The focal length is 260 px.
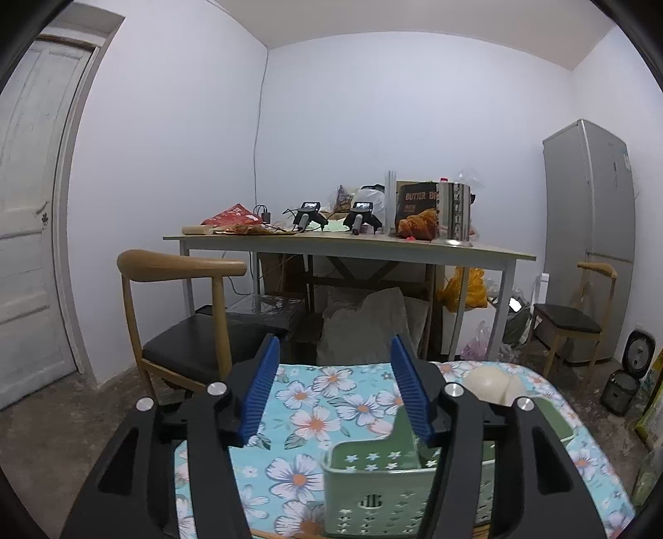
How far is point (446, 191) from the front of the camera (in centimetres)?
59.4

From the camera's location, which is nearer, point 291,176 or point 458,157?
point 458,157

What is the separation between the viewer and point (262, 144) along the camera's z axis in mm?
2071

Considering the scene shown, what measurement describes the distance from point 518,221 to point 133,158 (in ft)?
8.698

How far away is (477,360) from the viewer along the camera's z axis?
116.2 centimetres

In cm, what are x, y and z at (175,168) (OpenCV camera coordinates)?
(-101.1, -71.4, 131.5)

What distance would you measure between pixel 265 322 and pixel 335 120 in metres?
1.788

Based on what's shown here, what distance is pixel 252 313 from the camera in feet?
3.289

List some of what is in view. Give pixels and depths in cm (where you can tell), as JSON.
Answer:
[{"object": "tall grey fridge", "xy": [591, 232]}, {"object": "rice cooker", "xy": [640, 348]}, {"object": "white panelled door", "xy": [29, 207]}, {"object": "cluttered dining table", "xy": [348, 245], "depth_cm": 66.7}]

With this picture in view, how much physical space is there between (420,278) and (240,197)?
62.39 inches

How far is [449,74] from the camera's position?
1.479 meters

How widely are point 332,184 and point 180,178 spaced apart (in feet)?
3.824

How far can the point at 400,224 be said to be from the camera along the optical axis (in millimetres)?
856

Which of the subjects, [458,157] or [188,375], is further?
[458,157]

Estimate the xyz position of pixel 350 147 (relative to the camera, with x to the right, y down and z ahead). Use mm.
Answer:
(151, -1062, 1861)

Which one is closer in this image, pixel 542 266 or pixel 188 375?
pixel 188 375

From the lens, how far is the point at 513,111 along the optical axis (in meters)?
1.382

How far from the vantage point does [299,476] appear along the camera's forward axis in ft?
0.722
